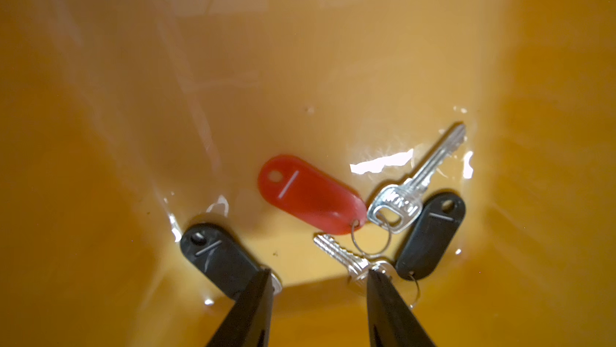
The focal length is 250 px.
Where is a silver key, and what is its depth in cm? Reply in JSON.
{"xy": [398, 198], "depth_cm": 10.8}
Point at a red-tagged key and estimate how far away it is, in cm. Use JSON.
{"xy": [295, 187], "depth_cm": 10.1}
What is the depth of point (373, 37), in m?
0.082
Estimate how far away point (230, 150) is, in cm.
9.4
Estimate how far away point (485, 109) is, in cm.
9.4
